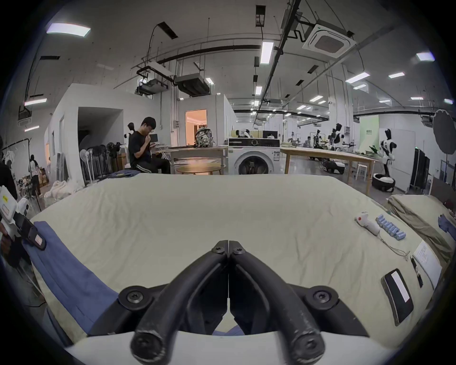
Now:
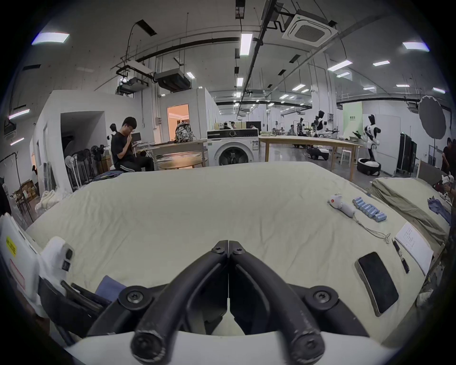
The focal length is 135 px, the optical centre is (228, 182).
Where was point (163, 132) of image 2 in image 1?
[180, 136]
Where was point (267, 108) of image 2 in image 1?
[283, 118]
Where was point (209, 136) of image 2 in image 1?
[230, 143]
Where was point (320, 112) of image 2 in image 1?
[338, 125]
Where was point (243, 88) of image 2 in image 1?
[262, 96]
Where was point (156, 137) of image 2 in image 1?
[172, 140]
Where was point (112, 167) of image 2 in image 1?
[128, 166]
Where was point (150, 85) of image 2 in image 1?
[170, 88]
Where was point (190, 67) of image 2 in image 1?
[210, 73]
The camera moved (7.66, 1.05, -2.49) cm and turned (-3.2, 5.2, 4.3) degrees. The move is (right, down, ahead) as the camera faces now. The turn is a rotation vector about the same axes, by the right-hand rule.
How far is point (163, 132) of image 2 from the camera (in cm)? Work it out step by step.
In image 1: (180, 136)
Lens distortion: too large to triangulate
Depth: about 601.3 cm
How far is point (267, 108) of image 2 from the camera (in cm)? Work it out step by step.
In image 1: (283, 118)
Lens distortion: too large to triangulate
Depth: about 707.0 cm
